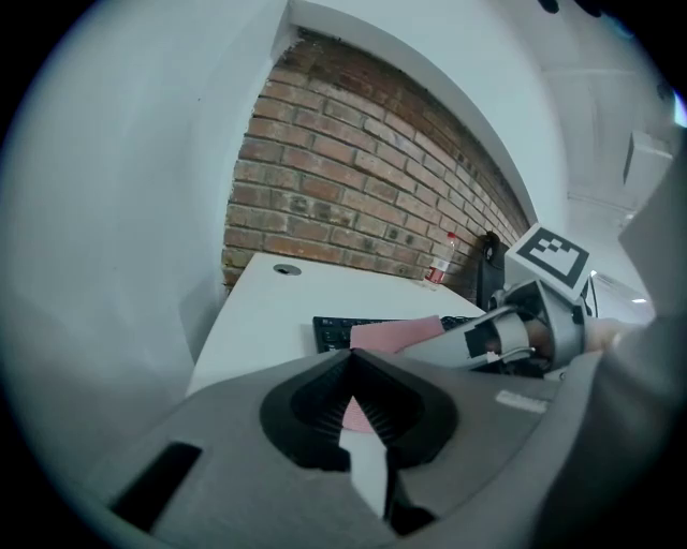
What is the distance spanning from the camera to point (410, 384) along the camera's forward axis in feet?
0.206

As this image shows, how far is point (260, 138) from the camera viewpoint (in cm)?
30.8

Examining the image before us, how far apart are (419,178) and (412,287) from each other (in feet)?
1.257

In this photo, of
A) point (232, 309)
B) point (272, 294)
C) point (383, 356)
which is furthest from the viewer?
point (272, 294)

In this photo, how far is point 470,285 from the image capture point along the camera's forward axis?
2.810 feet

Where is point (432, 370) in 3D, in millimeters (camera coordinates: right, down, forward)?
(44, 52, 73)

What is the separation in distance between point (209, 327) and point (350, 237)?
1.625 feet

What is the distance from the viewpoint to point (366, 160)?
0.416 m

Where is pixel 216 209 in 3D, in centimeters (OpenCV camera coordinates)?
(-31.5, -15.2, 30.9)

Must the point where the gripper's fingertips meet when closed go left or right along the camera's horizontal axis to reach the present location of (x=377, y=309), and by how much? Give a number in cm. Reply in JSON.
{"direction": "right", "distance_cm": 5.1}

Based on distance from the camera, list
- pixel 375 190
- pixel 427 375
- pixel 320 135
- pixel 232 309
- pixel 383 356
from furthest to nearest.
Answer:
1. pixel 375 190
2. pixel 320 135
3. pixel 232 309
4. pixel 383 356
5. pixel 427 375

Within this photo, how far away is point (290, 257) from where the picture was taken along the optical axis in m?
0.456

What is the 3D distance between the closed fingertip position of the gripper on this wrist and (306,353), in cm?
9.8

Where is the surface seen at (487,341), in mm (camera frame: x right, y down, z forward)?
(97, 48, 88)

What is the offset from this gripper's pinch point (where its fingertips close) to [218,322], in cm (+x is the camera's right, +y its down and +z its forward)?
(-17.1, 0.8, 5.7)

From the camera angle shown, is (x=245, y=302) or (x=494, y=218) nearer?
(x=245, y=302)

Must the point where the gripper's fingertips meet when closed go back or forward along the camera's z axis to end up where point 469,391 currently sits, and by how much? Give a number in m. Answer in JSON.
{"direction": "back", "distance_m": 0.061}

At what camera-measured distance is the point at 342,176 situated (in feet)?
1.362

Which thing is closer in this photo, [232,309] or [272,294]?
[232,309]

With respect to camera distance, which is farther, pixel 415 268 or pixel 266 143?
pixel 415 268

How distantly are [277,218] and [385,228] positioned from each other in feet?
1.107

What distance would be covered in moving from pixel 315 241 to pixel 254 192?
21.2cm

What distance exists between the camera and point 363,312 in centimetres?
30.0

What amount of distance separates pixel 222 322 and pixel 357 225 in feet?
1.390

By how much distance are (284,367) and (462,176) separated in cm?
83.4

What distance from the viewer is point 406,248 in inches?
22.97

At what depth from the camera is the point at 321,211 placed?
0.436 meters
